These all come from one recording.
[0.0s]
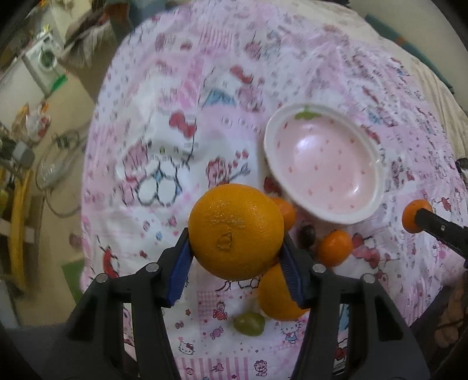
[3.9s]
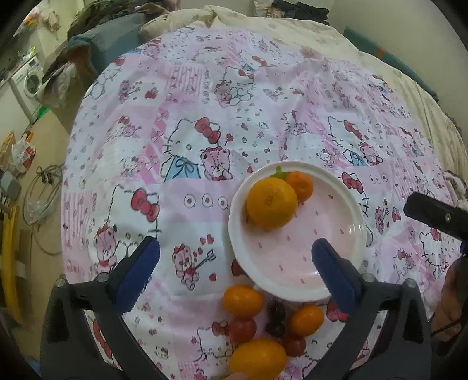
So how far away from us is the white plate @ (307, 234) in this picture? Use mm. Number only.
232
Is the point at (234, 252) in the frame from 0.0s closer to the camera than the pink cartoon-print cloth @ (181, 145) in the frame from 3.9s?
Yes.
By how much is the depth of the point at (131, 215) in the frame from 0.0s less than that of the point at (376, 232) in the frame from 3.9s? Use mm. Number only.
58
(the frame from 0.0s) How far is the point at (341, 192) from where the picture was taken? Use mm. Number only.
223
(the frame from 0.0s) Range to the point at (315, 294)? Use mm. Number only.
61
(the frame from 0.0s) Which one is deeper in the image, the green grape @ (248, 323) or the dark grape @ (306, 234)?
dark grape
